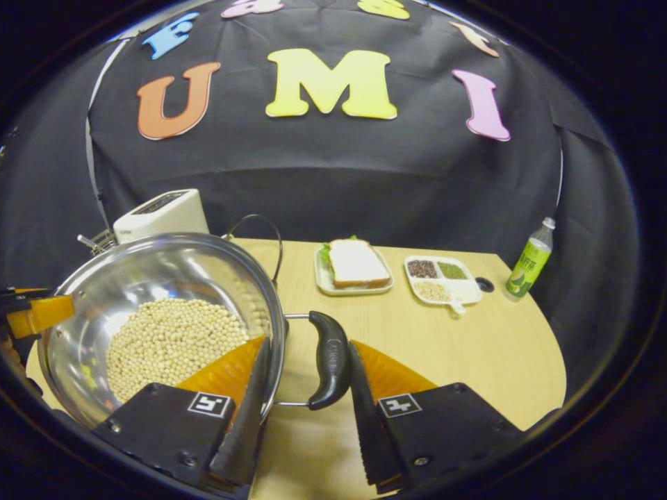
Query: Check whether the distance from the camera to point column 313, row 285 is below 83 centimetres. True or false?
Result: true
Query: What's the depth of point column 167, row 157 in this frame, in centimetres?
Result: 47.2 centimetres
Query: Need depth of point column 357, row 299 from the camera. Use centimetres.
Result: 38.6 centimetres
Query: Can you see whether point column 247, row 105 or point column 398, row 382 is farther from the camera?
Result: point column 247, row 105
Query: At what distance from the camera does point column 382, row 256 appear, in centimetres?
Result: 51.2 centimetres
Query: For this image, determine the depth of point column 443, row 296. Use centimetres.
Result: 38.1 centimetres
